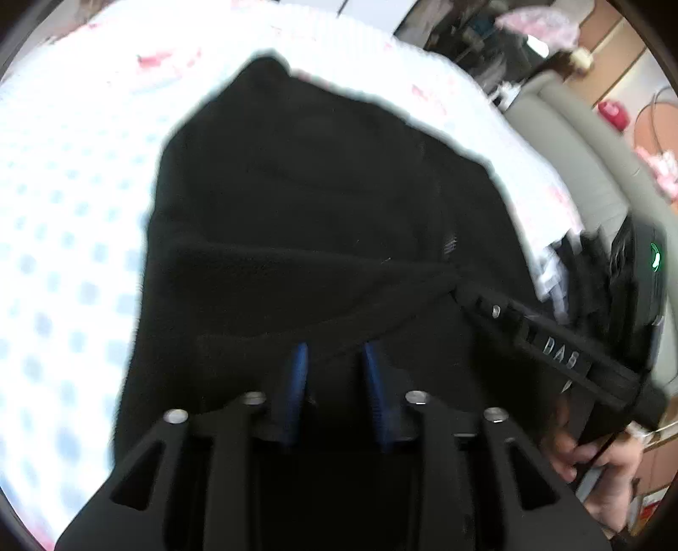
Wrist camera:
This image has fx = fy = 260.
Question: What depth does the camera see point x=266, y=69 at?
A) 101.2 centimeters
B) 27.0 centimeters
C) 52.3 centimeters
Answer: B) 27.0 centimeters

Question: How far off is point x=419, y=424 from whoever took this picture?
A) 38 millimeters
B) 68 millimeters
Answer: B) 68 millimeters

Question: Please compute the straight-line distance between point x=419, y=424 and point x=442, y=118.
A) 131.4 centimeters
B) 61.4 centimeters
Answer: B) 61.4 centimeters

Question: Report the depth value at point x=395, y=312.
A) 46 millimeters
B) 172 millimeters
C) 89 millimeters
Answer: B) 172 millimeters

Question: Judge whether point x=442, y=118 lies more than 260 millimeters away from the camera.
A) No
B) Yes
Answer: B) Yes

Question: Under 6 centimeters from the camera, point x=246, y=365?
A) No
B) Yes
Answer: A) No

